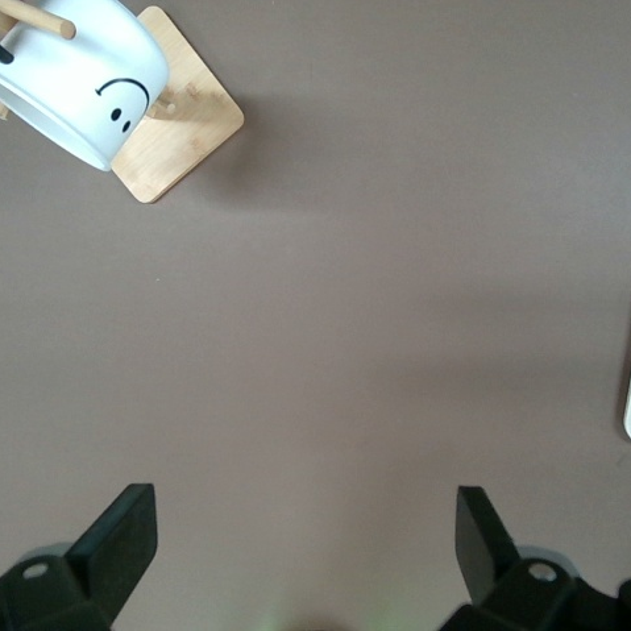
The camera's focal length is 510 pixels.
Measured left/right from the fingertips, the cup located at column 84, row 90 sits 14.6 cm left.
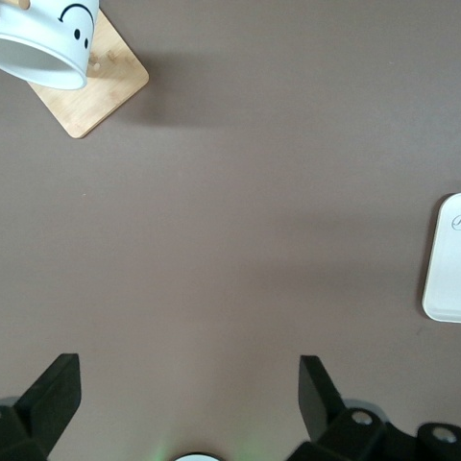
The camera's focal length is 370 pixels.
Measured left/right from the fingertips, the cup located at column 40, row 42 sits 13.5 cm left.
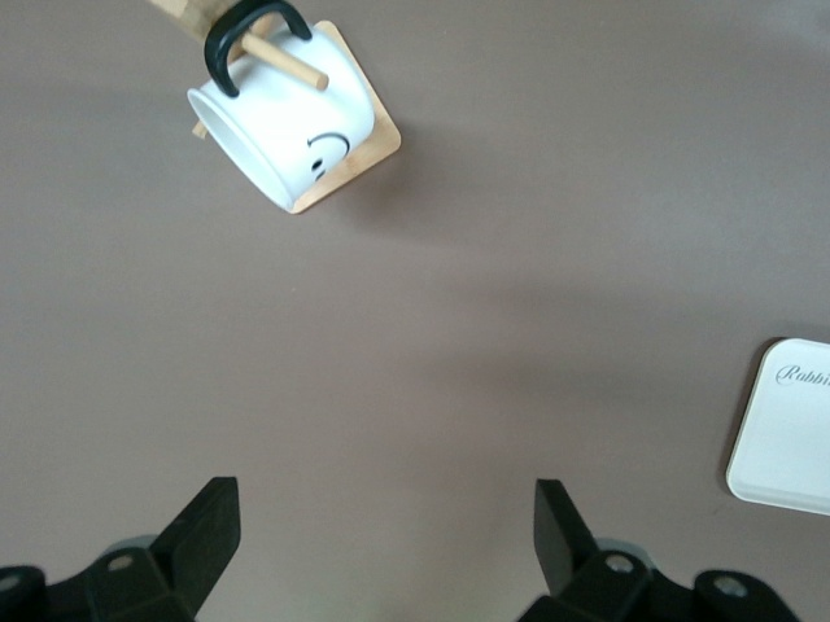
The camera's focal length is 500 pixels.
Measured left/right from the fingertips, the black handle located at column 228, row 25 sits 9.4 cm left.
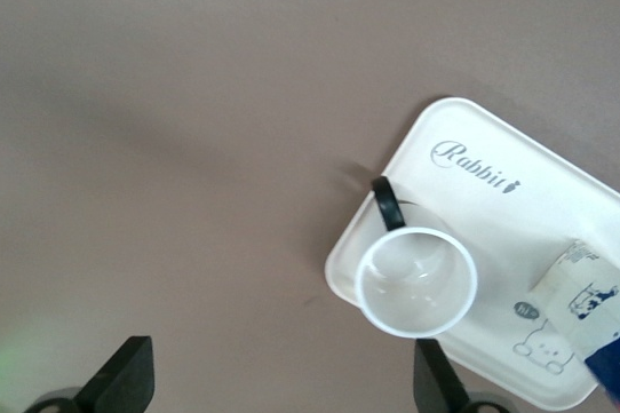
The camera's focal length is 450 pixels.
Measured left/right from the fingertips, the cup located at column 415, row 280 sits 11.3 cm right.
